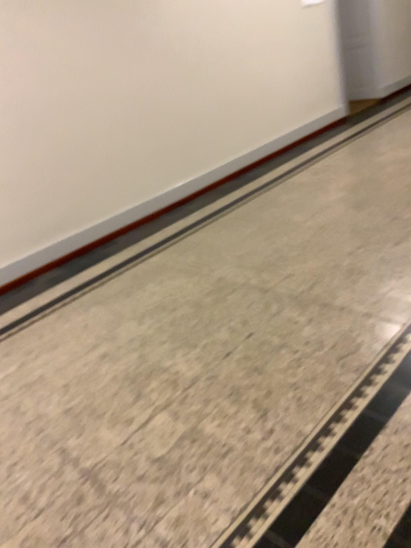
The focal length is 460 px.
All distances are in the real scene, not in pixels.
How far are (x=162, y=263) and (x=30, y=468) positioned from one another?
183 centimetres

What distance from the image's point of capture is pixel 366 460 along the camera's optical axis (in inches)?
60.9

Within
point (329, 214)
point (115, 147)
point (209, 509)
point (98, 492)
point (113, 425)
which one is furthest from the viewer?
point (115, 147)

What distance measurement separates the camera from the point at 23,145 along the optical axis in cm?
358

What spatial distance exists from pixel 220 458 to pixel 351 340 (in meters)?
0.85

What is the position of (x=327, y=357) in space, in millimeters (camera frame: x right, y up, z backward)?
(554, -403, -2068)

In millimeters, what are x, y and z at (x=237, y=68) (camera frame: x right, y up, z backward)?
(352, 2119, -4875)

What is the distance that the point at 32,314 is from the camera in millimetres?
3174

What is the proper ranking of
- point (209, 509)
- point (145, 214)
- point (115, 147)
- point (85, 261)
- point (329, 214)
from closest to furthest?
point (209, 509)
point (329, 214)
point (85, 261)
point (115, 147)
point (145, 214)

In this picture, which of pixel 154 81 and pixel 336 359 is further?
pixel 154 81

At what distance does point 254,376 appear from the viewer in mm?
2059

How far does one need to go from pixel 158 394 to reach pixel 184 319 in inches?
24.3

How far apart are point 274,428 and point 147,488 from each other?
52 centimetres

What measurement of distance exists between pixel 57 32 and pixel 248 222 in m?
2.13

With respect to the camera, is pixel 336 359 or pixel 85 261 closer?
pixel 336 359

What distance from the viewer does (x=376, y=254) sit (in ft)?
9.22

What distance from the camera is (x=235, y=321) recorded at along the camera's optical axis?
8.21ft

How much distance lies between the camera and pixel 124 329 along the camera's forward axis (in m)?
2.70

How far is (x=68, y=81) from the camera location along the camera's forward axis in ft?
12.3

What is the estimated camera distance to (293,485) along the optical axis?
1521 millimetres

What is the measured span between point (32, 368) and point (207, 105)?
3320mm

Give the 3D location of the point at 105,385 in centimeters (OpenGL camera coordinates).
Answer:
(-49, -58, -226)

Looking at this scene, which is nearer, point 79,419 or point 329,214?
point 79,419
